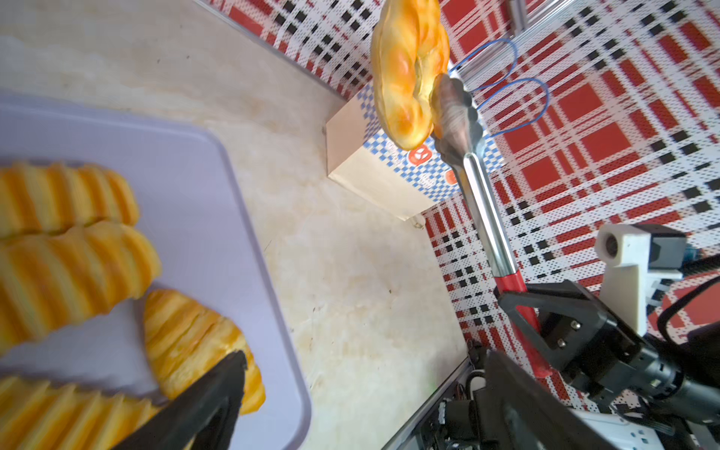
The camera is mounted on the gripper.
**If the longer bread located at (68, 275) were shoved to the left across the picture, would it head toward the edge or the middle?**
the edge

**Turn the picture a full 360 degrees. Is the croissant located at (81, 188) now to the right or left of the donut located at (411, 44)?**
left

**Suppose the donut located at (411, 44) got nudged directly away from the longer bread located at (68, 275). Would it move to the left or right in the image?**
right

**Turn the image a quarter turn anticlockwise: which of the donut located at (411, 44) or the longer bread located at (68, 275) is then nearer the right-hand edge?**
the longer bread

